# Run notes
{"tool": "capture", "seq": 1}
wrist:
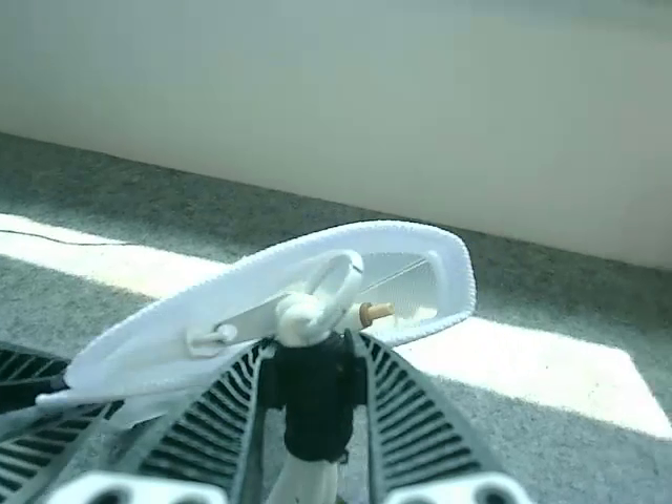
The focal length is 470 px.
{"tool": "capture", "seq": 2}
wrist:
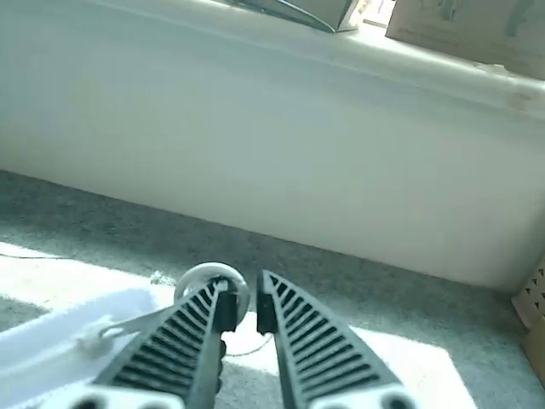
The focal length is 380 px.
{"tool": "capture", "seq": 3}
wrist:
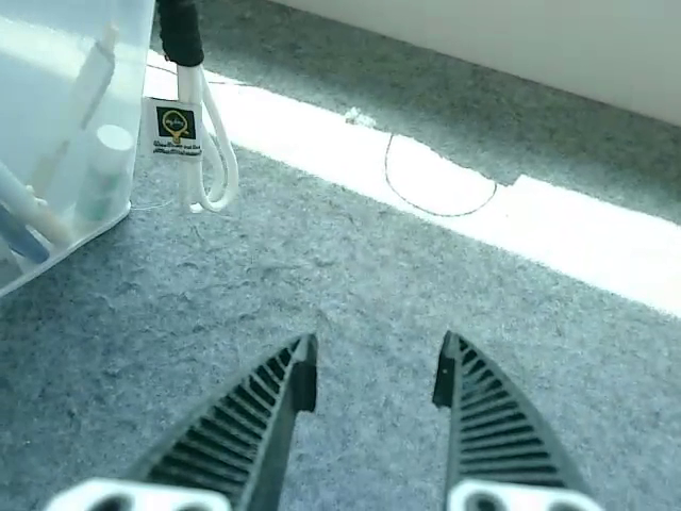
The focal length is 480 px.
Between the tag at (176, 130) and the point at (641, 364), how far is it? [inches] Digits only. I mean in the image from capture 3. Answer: 12.7
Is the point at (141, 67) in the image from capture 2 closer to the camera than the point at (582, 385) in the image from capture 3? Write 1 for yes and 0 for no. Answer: 0
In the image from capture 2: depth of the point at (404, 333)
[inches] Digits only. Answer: 16.7
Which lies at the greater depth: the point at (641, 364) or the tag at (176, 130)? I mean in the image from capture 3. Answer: point at (641, 364)
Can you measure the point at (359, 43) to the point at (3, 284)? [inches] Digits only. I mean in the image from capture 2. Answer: 16.6
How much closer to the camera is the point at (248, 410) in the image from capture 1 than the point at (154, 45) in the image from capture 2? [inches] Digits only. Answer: 12.0
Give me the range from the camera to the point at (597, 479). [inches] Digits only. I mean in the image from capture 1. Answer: 11.7
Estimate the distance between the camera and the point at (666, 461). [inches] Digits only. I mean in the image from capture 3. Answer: 11.4
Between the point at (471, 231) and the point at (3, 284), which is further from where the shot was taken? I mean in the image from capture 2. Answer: point at (471, 231)
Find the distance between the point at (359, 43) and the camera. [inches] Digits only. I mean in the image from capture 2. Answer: 14.7
